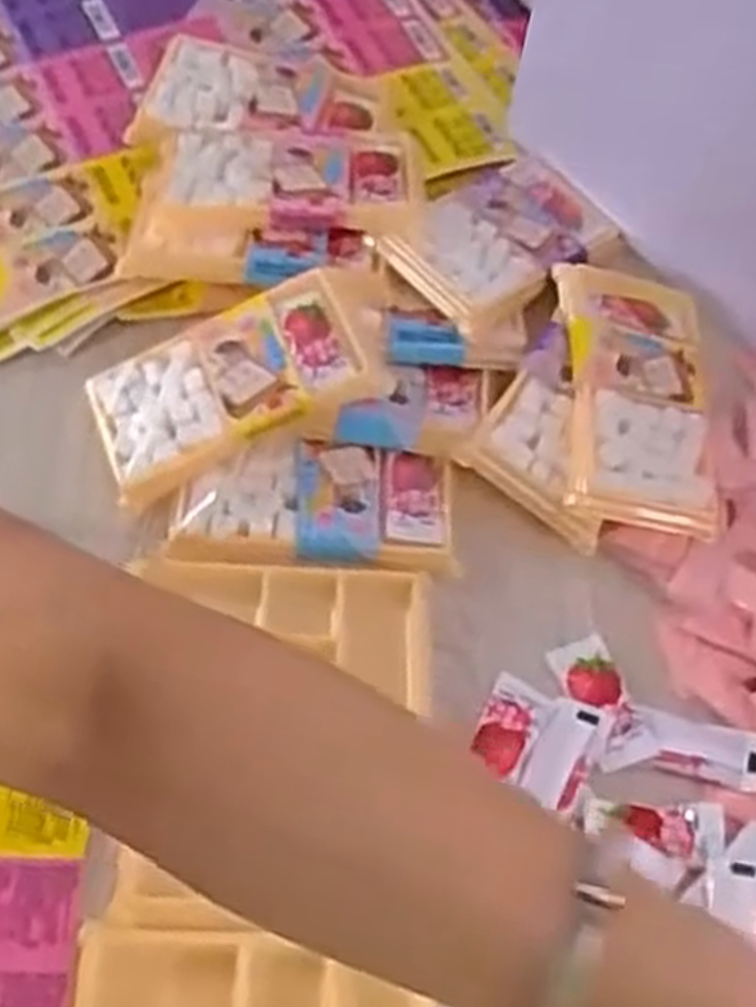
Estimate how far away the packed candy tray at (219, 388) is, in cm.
53.7
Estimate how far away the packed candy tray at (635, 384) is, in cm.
55.0
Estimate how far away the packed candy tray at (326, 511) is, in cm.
53.2
